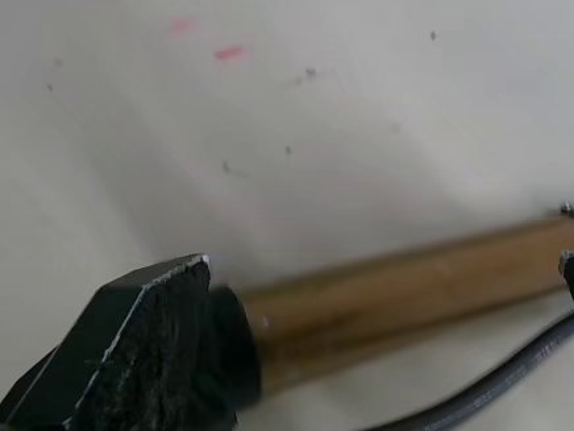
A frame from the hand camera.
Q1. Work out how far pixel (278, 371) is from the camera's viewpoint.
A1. About 13.3 cm from the camera.

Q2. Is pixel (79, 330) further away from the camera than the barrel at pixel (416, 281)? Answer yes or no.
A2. No

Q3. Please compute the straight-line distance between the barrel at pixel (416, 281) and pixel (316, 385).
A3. 4.3 cm or so.

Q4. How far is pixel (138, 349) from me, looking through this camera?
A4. About 7.1 cm from the camera.

